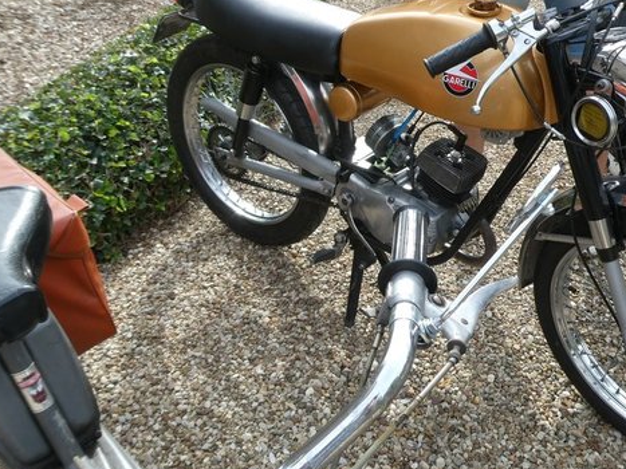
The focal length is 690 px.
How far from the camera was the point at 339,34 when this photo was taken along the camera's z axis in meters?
2.07

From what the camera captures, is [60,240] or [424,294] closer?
[424,294]

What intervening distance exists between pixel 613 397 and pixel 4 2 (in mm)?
4663

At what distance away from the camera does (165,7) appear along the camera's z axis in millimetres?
4821

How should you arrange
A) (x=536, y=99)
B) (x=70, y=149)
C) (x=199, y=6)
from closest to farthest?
(x=536, y=99)
(x=199, y=6)
(x=70, y=149)

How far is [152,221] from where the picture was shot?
127 inches

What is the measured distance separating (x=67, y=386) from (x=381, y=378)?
82 centimetres

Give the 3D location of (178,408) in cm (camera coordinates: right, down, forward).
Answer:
(-46, 60, 239)

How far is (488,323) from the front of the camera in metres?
2.58

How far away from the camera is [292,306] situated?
273 cm

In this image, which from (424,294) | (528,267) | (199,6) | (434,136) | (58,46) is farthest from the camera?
(58,46)

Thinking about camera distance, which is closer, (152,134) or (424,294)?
(424,294)

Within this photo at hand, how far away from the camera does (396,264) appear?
1438mm

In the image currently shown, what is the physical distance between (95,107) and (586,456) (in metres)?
2.52

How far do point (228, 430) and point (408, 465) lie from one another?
1.97 feet

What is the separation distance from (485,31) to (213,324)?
5.41 feet

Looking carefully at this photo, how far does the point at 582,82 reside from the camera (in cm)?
160

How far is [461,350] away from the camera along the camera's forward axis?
1.33 meters

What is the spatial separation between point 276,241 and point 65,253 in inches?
43.9

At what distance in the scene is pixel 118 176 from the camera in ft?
10.0

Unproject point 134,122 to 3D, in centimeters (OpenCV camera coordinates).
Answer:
(-84, -53, 325)

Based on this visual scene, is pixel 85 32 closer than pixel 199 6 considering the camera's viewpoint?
No

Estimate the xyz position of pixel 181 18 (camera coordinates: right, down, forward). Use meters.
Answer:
(-0.50, -0.83, 2.63)
